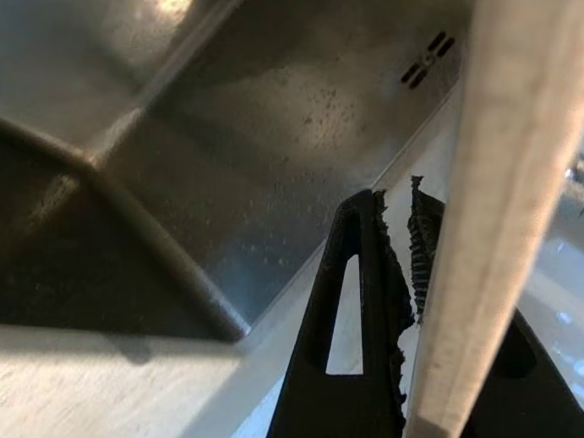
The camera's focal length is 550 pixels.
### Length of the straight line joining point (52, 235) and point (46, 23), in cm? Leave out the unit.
14.3

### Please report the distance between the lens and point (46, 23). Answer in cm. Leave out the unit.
37.2

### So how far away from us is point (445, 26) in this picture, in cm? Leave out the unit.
40.8

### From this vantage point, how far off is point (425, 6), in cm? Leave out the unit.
41.5

